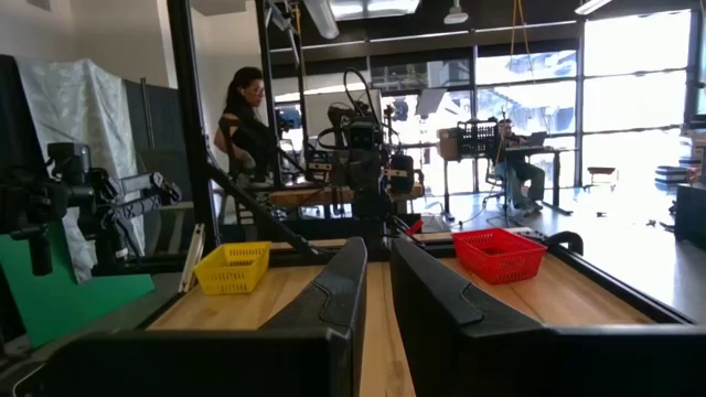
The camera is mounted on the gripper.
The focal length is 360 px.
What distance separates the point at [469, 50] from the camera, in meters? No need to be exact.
3.98 m
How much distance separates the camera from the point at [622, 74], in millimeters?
3736 mm
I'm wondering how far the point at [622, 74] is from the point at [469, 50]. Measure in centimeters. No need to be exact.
161 cm
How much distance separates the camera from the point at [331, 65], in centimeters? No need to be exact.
412 cm
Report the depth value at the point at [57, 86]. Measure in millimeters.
2901 mm
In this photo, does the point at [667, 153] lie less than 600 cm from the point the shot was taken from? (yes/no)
Yes
